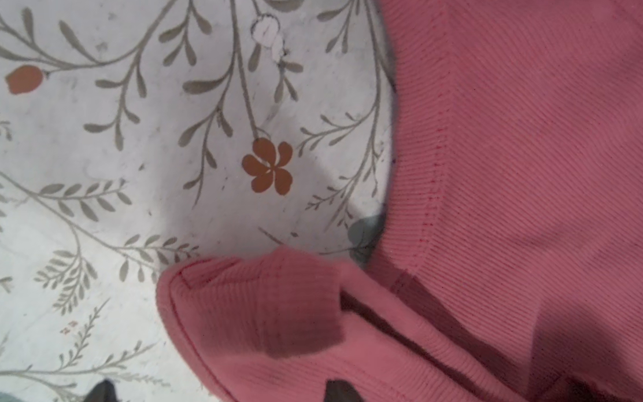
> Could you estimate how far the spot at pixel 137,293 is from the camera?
0.127 meters
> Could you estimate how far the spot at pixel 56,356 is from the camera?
0.124 meters
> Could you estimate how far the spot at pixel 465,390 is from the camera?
0.151 meters
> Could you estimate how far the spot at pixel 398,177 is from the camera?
0.147 meters
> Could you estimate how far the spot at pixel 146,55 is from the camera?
0.107 meters
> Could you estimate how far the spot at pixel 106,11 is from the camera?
0.100 meters
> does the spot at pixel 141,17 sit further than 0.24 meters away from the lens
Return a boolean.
false
